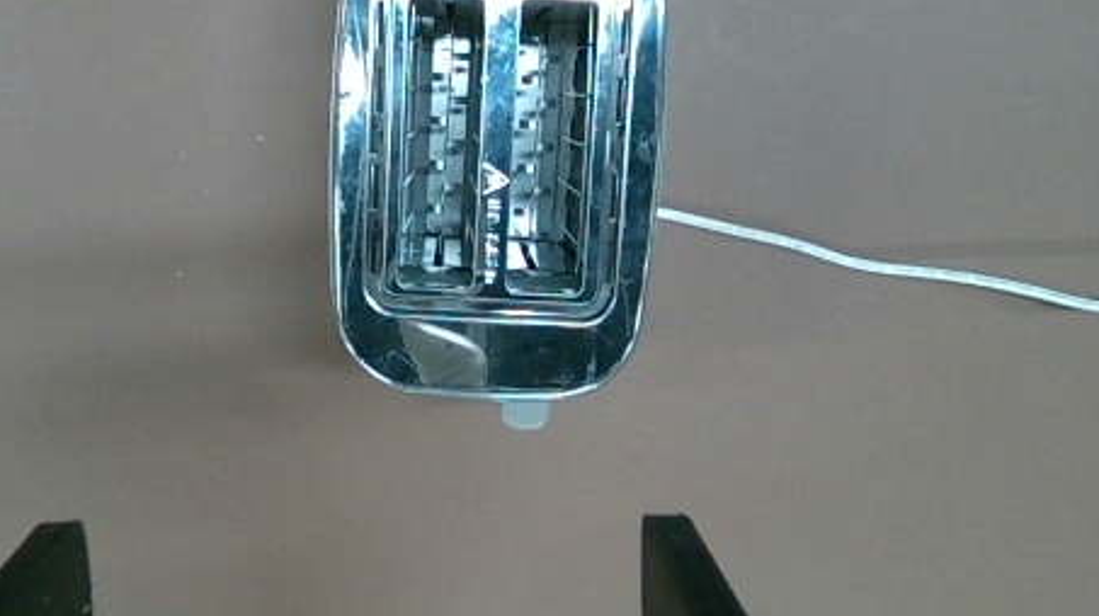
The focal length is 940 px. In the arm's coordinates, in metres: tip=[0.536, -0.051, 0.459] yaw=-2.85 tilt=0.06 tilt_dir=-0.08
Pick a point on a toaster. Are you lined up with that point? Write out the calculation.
Toaster: pixel (493, 175)
Spot straight below the gripper: (432, 257)
Offset right in the picture: about 0.030 m
Offset up in the picture: about 0.040 m
Picture right, in the arm's axes = (cos(yaw), sin(yaw)) = (cos(-2.85), sin(-2.85)) = (-0.958, -0.287)
Picture up, in the arm's axes = (-sin(yaw), cos(yaw)) = (0.287, -0.958)
Move = offset right * picture right + offset up * picture up = 0.030 * (-0.958, -0.287) + 0.040 * (0.287, -0.958) = (-0.017, -0.047) m
Target = tip + move = (0.536, -0.051) + (-0.017, -0.047) = (0.519, -0.098) m
Length of the move = sqrt((-0.017)^2 + (-0.047)^2) = 0.050 m
Lined up (within 0.02 m)? 0.050 >= 0.02, so no
